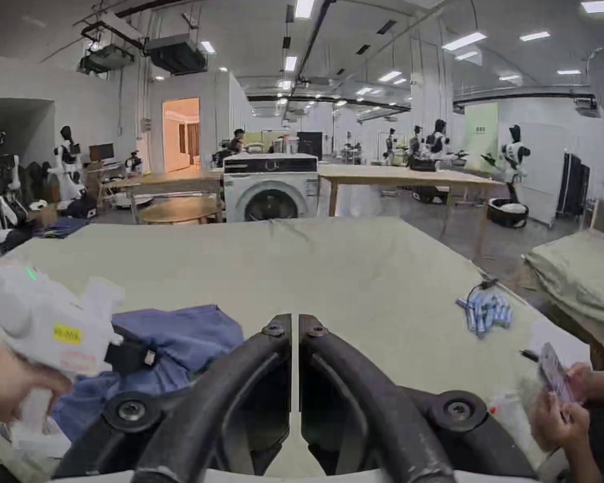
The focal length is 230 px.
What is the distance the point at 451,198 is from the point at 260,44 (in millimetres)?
8305

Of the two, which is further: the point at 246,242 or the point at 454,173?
the point at 454,173

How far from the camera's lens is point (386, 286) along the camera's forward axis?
56.7cm

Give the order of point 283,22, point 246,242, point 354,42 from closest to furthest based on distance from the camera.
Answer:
1. point 246,242
2. point 283,22
3. point 354,42

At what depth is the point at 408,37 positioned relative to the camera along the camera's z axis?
4.412 m

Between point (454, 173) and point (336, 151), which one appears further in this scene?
point (336, 151)

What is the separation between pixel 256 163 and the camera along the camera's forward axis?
51.15 inches

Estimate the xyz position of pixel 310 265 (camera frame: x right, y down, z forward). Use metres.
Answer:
(0.026, 0.070, 0.663)

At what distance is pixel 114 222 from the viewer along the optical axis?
2.587m

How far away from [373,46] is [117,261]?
10.051 meters

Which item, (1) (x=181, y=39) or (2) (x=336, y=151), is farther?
(2) (x=336, y=151)

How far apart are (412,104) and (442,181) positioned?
5689mm

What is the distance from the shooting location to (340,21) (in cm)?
486.9

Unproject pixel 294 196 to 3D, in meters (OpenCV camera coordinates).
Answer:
(-0.045, -0.280, 1.419)

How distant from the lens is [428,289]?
1.782ft

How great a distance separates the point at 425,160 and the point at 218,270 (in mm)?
2093

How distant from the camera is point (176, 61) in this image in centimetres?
362.4

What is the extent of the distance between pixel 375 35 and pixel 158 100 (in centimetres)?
752.2

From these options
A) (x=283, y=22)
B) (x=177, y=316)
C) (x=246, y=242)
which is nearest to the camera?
(x=177, y=316)

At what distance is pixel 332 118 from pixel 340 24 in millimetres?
3333

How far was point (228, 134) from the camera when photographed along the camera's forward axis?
552.3 cm

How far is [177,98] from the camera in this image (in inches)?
190.21

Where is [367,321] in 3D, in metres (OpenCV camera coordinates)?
(0.135, 0.167, 0.453)
